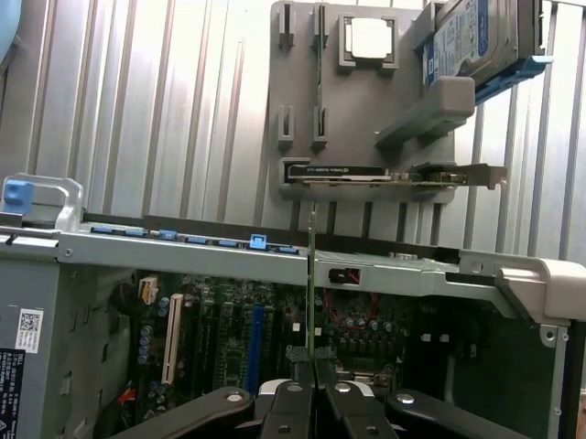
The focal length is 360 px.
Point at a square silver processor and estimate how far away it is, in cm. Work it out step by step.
Pixel: (369, 36)
Edges: (345, 38), (392, 38)
Apparent span = 392 - 345 = 47 px
Real span ≈ 5.1 cm
Depth = focal length · real span / apparent span = 360 · 5.1 / 47 = 39.1 cm
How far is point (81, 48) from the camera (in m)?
0.376
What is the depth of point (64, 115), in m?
0.373
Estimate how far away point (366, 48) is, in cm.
38.1
